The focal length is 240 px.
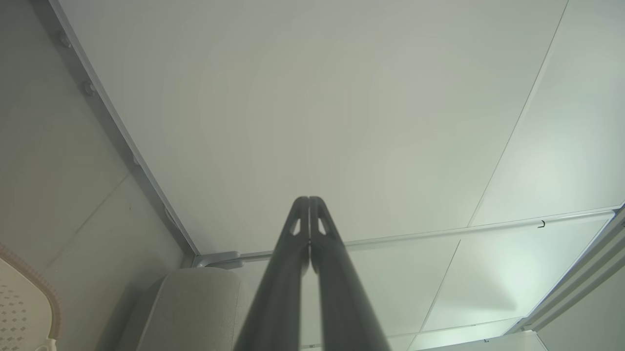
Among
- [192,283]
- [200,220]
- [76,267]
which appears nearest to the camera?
[76,267]

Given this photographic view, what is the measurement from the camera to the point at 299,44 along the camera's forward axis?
51.7 cm

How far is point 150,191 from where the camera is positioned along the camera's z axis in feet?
2.582

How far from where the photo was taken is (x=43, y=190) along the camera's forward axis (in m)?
0.445

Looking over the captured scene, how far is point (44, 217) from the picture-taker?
44.2 cm

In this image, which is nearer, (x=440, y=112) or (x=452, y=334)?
(x=440, y=112)

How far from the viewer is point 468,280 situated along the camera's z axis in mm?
1110

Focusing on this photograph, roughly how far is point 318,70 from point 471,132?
18.71 inches

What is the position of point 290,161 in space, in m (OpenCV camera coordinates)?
(-0.061, -0.025, 0.716)

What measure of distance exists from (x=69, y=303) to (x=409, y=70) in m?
0.910

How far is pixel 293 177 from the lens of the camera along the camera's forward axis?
75.9cm

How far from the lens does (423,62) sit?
0.550 meters

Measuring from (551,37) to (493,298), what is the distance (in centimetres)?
127.6

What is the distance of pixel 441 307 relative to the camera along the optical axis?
1.253 m

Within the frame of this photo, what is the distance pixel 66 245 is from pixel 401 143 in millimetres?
840

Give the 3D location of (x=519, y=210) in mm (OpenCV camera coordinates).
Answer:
(797, 158, 884)

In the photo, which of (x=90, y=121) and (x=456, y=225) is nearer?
(x=90, y=121)

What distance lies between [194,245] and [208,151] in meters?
0.492

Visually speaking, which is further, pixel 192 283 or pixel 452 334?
pixel 452 334

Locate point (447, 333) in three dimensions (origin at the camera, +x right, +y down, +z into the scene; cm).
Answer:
(80.1, 96.0, 135.2)

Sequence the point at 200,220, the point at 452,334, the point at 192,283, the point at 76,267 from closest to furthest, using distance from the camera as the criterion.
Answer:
the point at 76,267
the point at 192,283
the point at 200,220
the point at 452,334

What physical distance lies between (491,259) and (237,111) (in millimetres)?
1198

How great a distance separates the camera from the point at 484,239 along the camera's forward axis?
942mm
